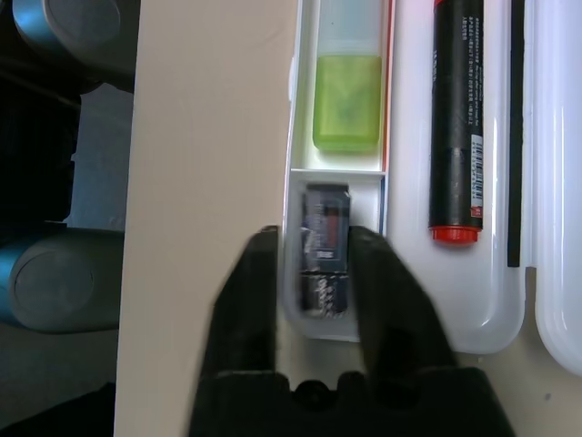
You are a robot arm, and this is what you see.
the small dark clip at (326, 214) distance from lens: 133 millimetres
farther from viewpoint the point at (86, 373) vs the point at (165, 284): the point at (86, 373)
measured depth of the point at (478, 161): 125 millimetres
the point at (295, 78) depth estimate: 148 millimetres
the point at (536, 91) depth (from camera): 126 millimetres
